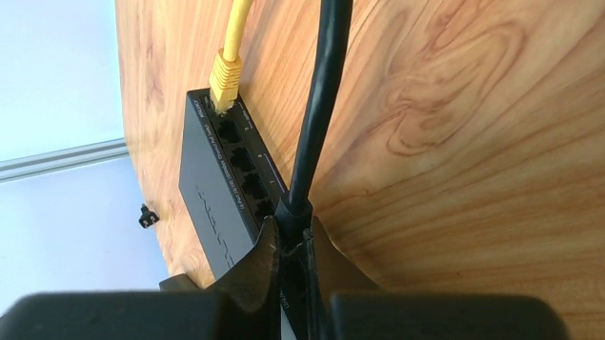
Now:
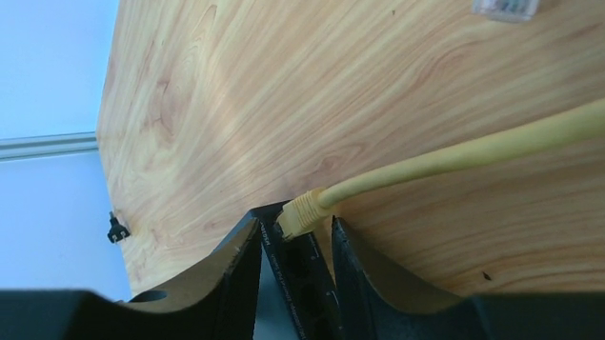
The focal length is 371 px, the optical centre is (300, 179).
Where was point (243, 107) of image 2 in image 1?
[192, 28]
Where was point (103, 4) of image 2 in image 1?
[102, 2]
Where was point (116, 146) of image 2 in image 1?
[137, 138]
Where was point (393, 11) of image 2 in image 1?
out of view
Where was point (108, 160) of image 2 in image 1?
[135, 157]
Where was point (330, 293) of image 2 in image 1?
[262, 155]
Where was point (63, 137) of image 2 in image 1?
[97, 145]
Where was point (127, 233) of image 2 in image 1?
[156, 218]
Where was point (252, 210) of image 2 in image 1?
[189, 93]
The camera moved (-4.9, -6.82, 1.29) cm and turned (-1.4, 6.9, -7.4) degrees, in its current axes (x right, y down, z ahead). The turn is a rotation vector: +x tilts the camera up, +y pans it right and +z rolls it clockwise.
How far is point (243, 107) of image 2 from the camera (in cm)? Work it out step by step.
Match in image 1: (192, 28)
Lens distortion: small
With the camera's turn undone = (192, 28) rotated by (1.4, -6.9, 7.4) degrees = (163, -5)
Disparity in y = -5 - 107 = -112 px
Pixels from centre = -5 - 179 = -184 px
Depth = (focal length × move down - pixels from centre × move ahead) / disparity = (371 × (-6.82) - (-184) × 1.29) / (-112) = (-2530.22 - (-237.36)) / (-112) = -2292.86 / (-112) = 20.5 cm
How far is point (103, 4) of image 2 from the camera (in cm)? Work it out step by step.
Match in image 1: (102, 2)
Lens distortion: small
With the camera's turn undone = (102, 2) rotated by (1.4, -6.9, 7.4) degrees = (65, -52)
Disparity in y = -52 - 4 = -56 px
Pixels from centre = -52 - 179 = -231 px
Depth = (focal length × move down - pixels from centre × move ahead) / disparity = (371 × (-6.82) - (-231) × 1.29) / (-56) = (-2530.22 - (-297.99)) / (-56) = -2232.23 / (-56) = 39.9 cm
